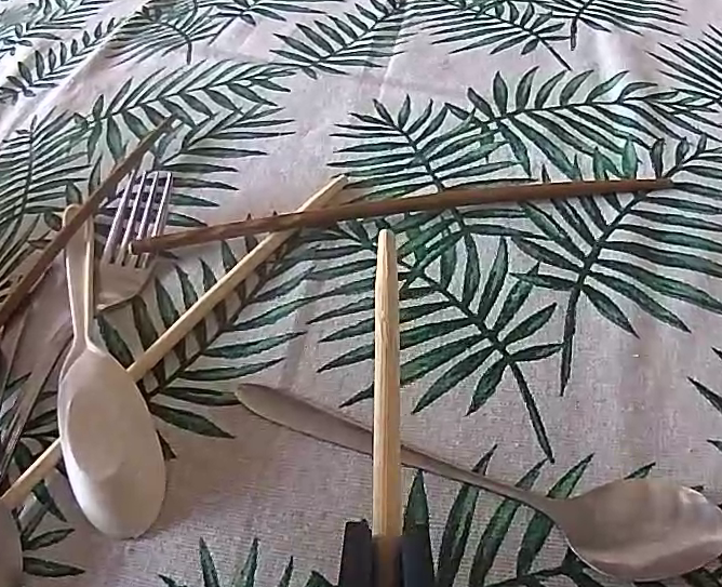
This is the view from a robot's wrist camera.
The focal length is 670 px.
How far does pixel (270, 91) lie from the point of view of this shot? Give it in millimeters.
~320 millimeters.
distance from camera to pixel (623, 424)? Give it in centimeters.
~17.5 centimeters.
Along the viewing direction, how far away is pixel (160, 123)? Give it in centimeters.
~31.6 centimeters.
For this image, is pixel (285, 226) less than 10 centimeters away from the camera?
No.
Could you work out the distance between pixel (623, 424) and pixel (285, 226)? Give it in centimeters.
~13.4 centimeters.
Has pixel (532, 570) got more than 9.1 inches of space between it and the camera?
No.
